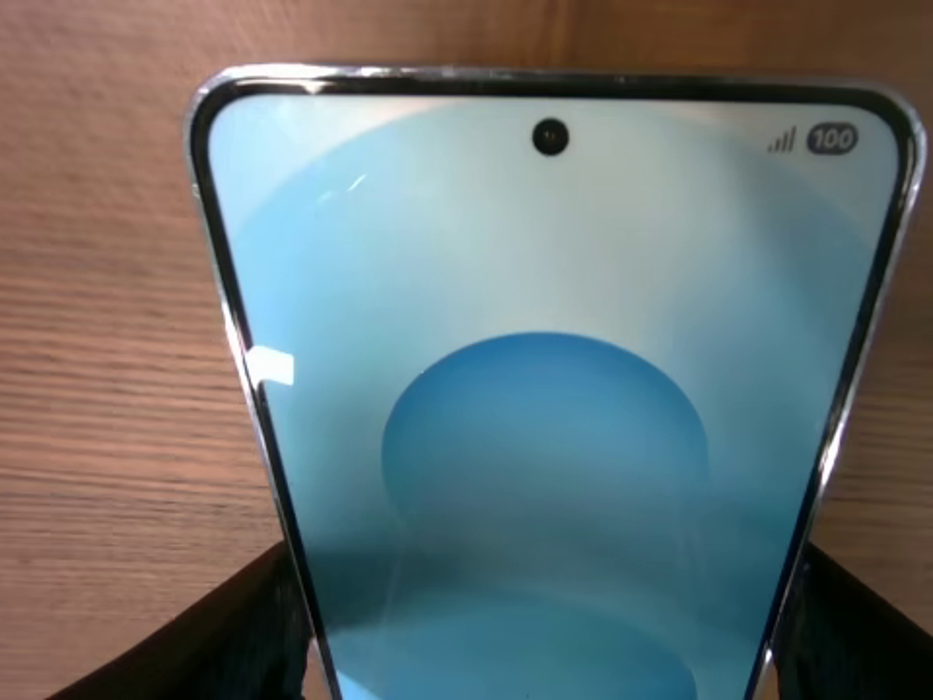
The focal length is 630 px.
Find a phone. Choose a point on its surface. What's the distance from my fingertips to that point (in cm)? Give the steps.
Where the fingertips would meet: at (542, 574), depth ~ 9.5 cm
Phone: at (554, 263), depth ~ 6.5 cm
Ahead = object depth - fingertip depth = 6.5 - 9.5 = -3.0 cm
Right of the fingertips ~ 0.2 cm
Down from the fingertips ~ -4.3 cm
Straight-line distance = sqrt(ahead**2 + right**2 + down**2) = sqrt((-3.0)**2 + 0.2**2 + (-4.3)**2) = 5.2 cm
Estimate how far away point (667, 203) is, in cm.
6.2
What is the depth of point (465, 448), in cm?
7.5
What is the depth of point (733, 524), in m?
0.080
